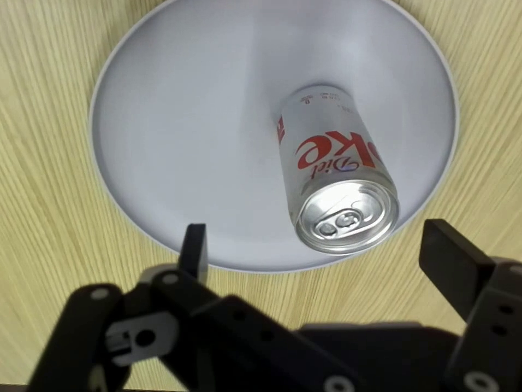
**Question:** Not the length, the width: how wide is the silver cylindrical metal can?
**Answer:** The real-world width of the silver cylindrical metal can is close to 5.3 centimetres.

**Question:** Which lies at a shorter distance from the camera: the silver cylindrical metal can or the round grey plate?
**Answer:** Of the silver cylindrical metal can and the round grey plate, the lower depth value goes to the silver cylindrical metal can.

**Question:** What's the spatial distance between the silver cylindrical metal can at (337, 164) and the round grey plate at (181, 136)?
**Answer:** The silver cylindrical metal can and the round grey plate sit about 14.1 centimetres from each other.

